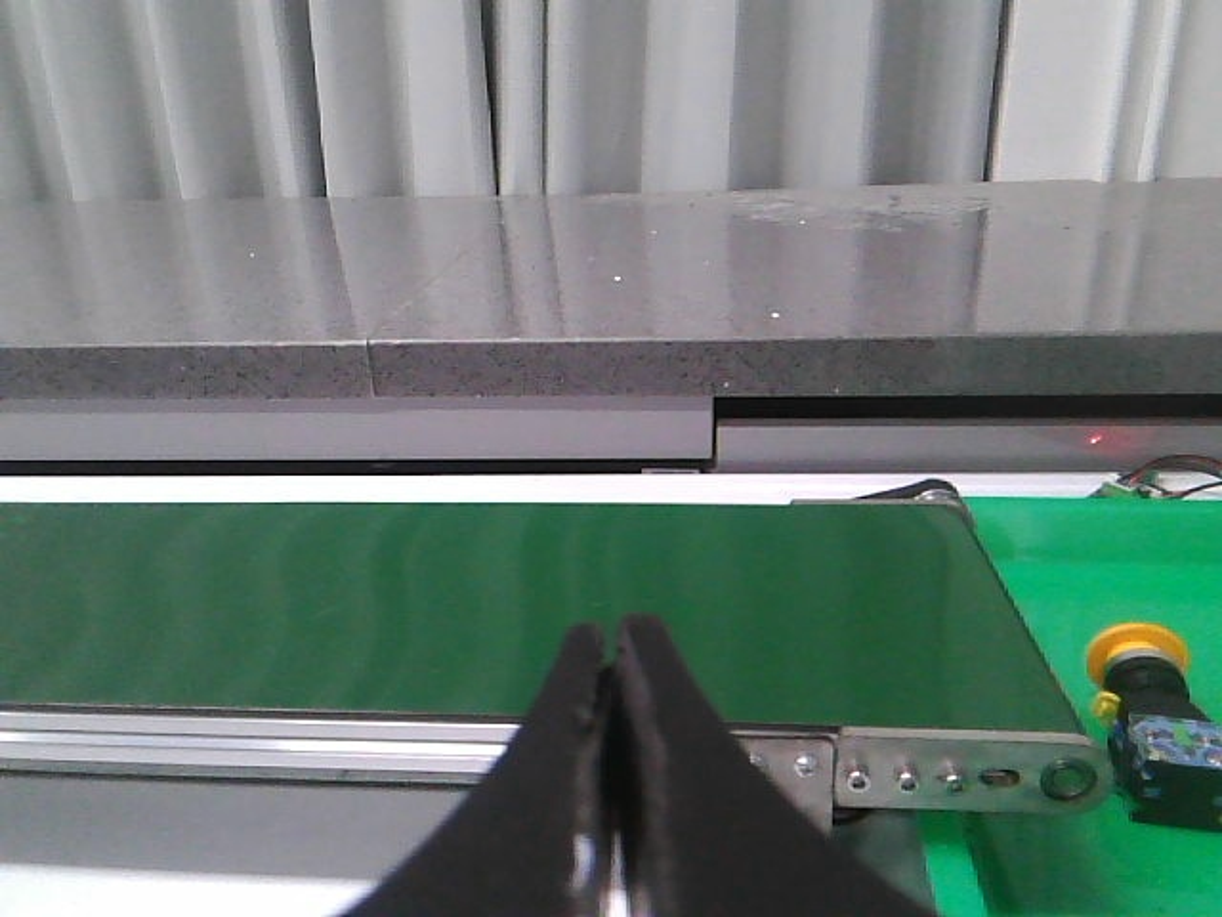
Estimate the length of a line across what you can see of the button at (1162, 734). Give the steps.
Physical span ≈ 8.3 cm
Endpoints: (1133, 624), (1188, 829)
Span in pixels = sqrt((1188 - 1133)^2 + (829 - 624)^2) = 212 px
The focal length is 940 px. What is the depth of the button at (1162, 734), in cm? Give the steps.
Depth = focal length * physical span / span in pixels = 940 * 8.3 / 212 = 36.8 cm
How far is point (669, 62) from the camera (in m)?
1.130
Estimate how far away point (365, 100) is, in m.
1.163
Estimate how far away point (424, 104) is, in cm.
114.0
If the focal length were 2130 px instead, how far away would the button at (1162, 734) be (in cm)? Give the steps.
Depth = focal length * physical span / span in pixels = 2130 * 8.3 / 212 = 83.4 cm
